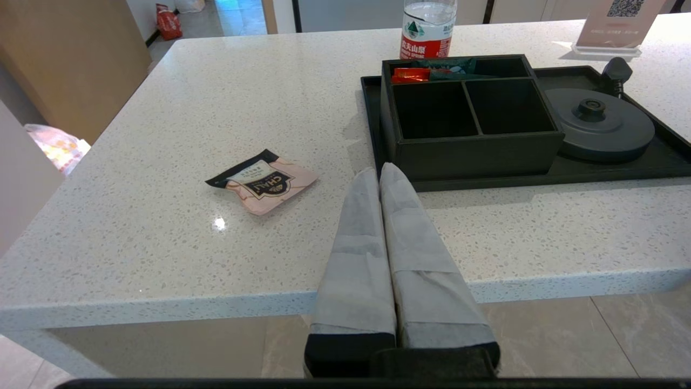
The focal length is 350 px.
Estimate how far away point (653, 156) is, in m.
0.40
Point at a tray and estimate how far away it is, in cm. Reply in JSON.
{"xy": [663, 162], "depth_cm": 39.2}
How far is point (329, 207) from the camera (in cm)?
36.7
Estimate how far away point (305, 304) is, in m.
0.31
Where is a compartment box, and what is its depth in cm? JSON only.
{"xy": [468, 128], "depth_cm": 36.1}
